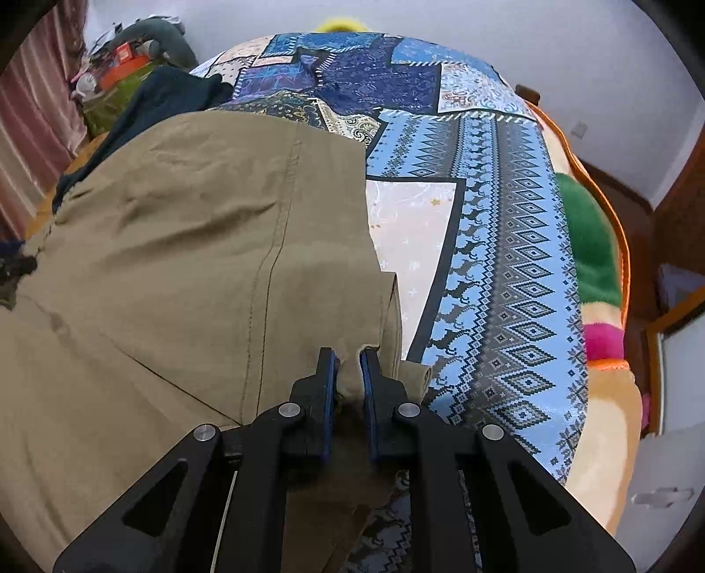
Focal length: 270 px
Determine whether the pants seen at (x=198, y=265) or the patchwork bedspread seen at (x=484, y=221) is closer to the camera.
pants
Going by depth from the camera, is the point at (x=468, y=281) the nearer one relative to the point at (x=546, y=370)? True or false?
false
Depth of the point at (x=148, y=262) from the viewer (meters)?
0.130
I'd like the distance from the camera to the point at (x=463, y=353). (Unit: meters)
0.116
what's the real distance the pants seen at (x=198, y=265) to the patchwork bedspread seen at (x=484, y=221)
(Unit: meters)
0.181
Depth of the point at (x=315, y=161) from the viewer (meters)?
0.210
